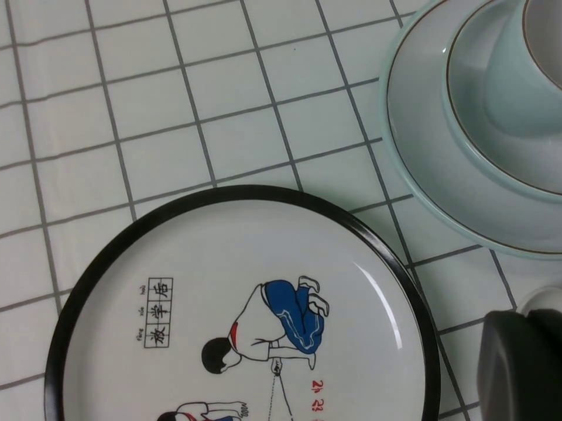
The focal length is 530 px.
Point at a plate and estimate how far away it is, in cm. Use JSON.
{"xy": [244, 313], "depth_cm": 27.9}
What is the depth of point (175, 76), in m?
0.324
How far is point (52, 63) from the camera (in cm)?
32.2
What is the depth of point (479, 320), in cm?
29.2
